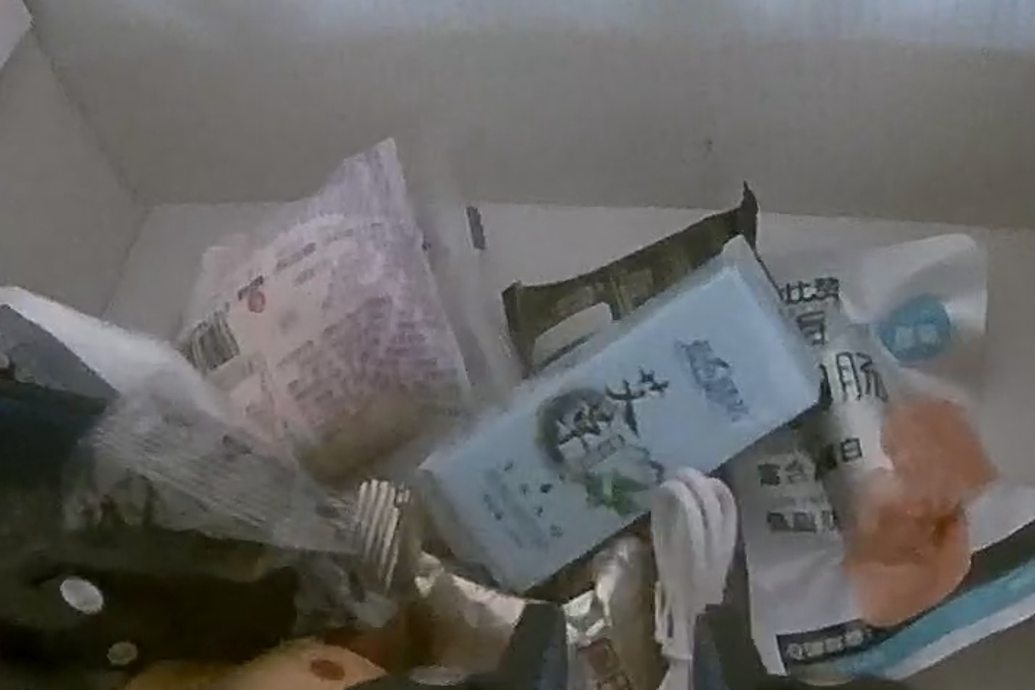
> Scanning the photo bottom row first and moving up, which gets encountered earlier, the white pouch or the purple-printed packet seen at column 347, row 315?
Options: the purple-printed packet | the white pouch
the white pouch
> Someone told to hand over the left one of the purple-printed packet seen at column 347, row 315 and the white pouch, as seen in this photo, gives the purple-printed packet seen at column 347, row 315. Was that wrong?
Options: yes | no
no
> Should I advise someone starting from the purple-printed packet seen at column 347, row 315 to search to the left in the image for the white pouch?
Options: no | yes
no
